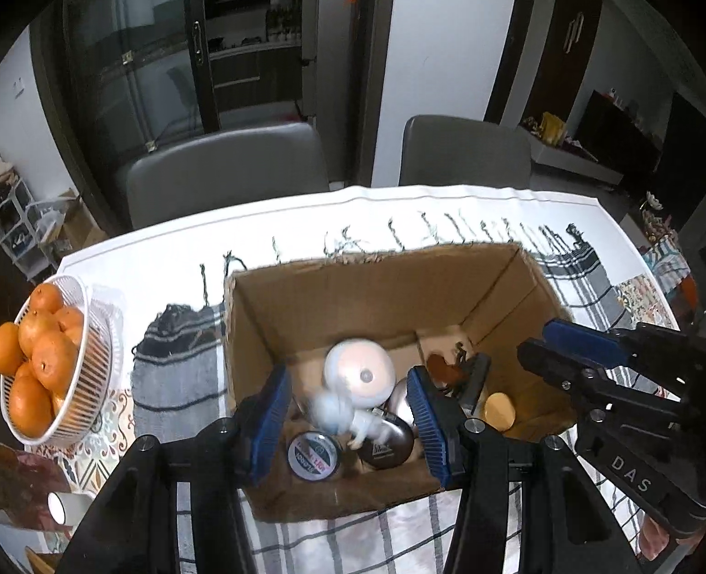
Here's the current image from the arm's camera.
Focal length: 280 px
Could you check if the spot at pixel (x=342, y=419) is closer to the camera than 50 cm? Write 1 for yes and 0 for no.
1
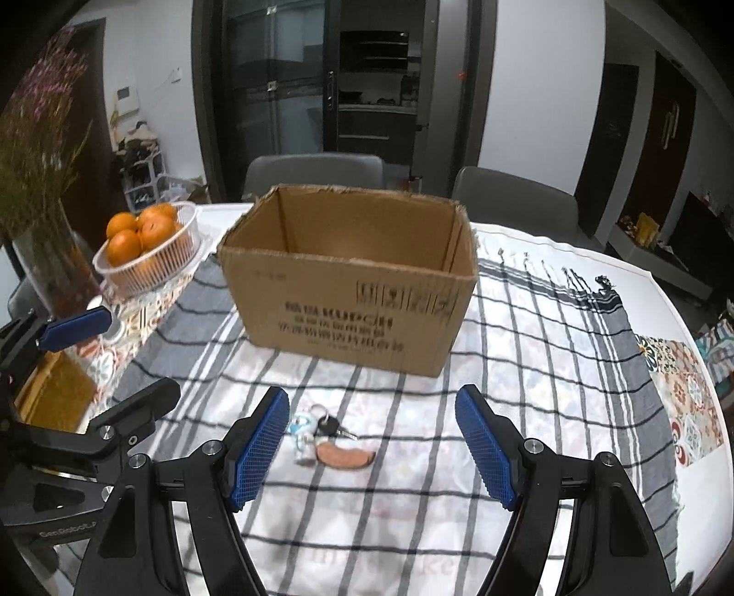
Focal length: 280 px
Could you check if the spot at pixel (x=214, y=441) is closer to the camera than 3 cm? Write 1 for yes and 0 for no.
0
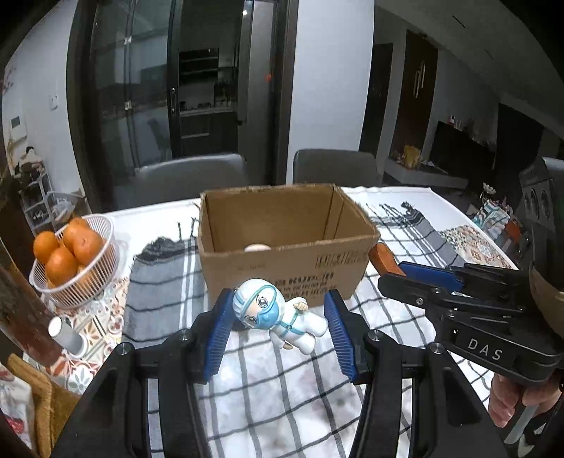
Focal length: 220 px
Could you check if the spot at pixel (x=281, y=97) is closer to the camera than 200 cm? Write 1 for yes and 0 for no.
1
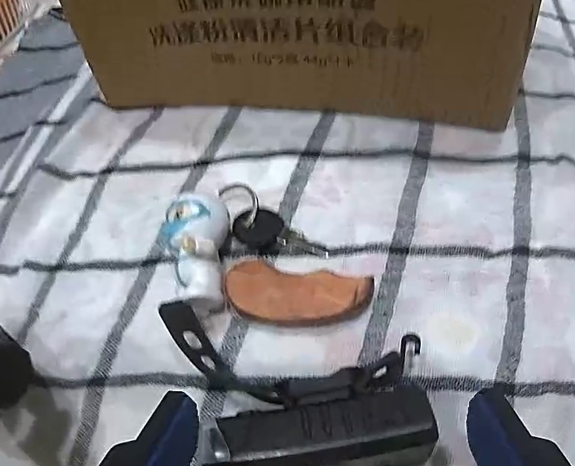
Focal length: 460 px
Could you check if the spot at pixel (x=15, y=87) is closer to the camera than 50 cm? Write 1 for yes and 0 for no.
1
